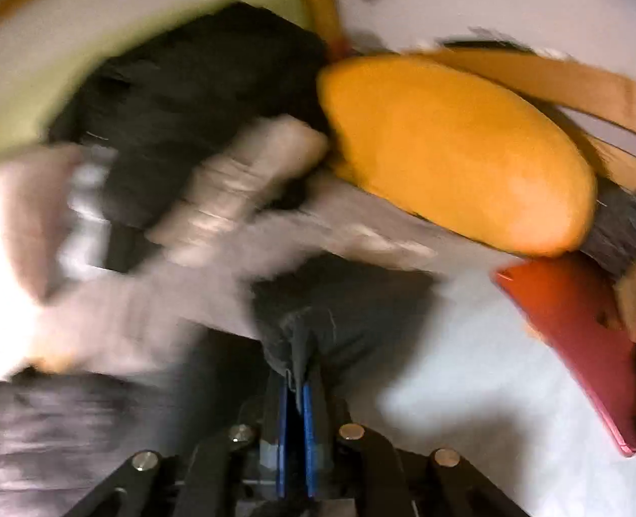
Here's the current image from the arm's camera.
Of the orange cushion at (x=457, y=154) and the point at (x=186, y=92), the one nearer the lens is the orange cushion at (x=457, y=154).
Comparing the point at (x=297, y=88) with the point at (x=547, y=400), the object at greater depth is the point at (x=297, y=88).
The camera sees the point at (x=538, y=386) at a depth of 188 mm.
From the viewpoint of this photo, the point at (x=168, y=94) is 452 mm away.
The point at (x=77, y=141) has a depth from the camera of 575 mm.
The camera's distance to the point at (x=320, y=318) comes out to 164 mm.
